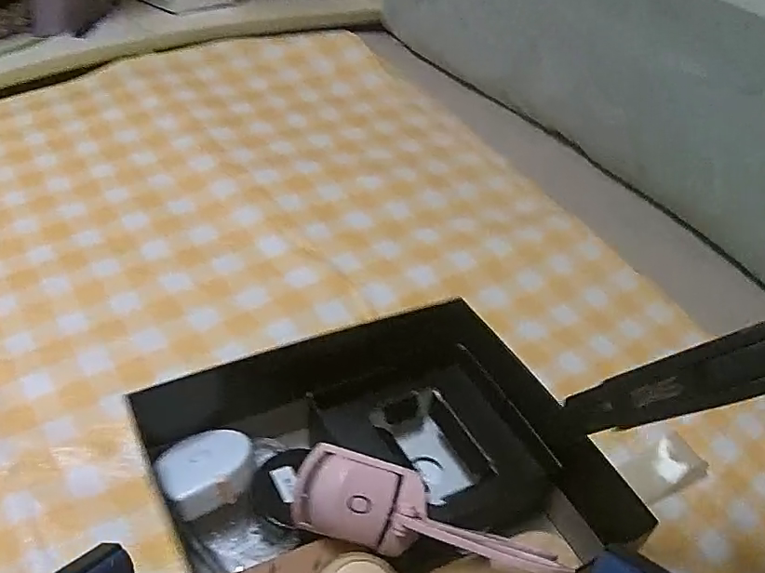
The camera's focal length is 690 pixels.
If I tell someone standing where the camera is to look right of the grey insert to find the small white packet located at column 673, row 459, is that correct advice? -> yes
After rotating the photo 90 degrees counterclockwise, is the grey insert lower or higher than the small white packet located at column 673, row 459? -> lower
